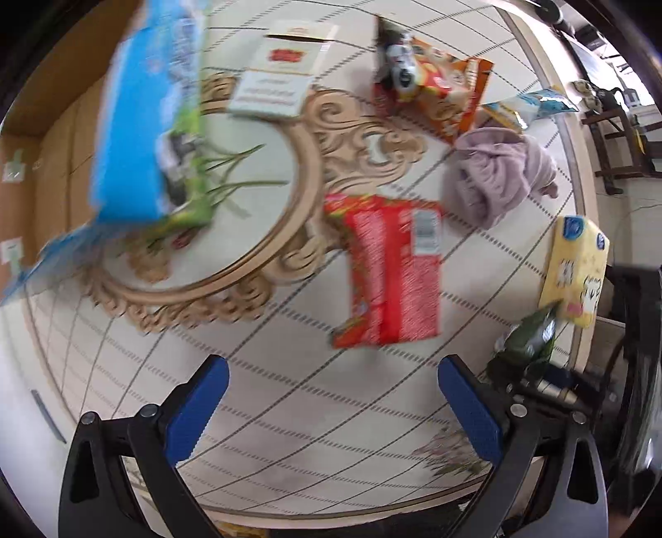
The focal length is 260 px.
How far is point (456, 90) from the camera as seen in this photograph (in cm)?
9.8

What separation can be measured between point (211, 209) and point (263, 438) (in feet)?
0.620

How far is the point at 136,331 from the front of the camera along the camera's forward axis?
165 millimetres

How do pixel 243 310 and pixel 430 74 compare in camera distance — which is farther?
pixel 243 310

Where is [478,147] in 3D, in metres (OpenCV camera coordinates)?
(0.095, -0.086, 0.128)

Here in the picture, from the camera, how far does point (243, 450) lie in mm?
189

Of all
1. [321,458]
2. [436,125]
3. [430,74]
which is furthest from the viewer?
[321,458]

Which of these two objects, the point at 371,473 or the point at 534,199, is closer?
the point at 534,199

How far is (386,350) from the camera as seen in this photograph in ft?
0.560

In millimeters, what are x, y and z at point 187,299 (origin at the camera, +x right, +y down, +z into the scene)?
(-104, 13, 161)

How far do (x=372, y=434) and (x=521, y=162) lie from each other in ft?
0.766

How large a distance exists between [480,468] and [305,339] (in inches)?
11.06

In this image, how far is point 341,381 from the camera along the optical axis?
0.175 metres

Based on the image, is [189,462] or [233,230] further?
[189,462]

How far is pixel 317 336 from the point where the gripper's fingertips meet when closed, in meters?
0.039

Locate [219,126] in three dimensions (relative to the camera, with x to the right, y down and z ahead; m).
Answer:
(-0.078, -0.106, 0.138)

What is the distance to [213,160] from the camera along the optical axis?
143 millimetres

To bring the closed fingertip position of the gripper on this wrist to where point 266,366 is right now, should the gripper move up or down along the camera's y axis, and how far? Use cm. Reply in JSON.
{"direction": "down", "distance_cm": 2.7}

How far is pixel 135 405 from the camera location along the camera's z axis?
0.594ft

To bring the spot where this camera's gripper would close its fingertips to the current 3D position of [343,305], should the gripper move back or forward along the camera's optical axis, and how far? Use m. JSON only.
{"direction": "forward", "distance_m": 0.033}

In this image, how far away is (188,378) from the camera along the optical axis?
0.173 meters

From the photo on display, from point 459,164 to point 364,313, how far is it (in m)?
0.122

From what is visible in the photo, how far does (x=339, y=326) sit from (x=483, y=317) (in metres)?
0.111

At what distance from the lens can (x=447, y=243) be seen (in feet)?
0.517

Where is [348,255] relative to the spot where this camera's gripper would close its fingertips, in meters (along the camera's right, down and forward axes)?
(0.010, -0.051, 0.027)

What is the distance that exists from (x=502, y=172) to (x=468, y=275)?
0.076 m

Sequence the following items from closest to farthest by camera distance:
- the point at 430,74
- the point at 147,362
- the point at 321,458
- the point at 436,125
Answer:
the point at 430,74 → the point at 436,125 → the point at 147,362 → the point at 321,458
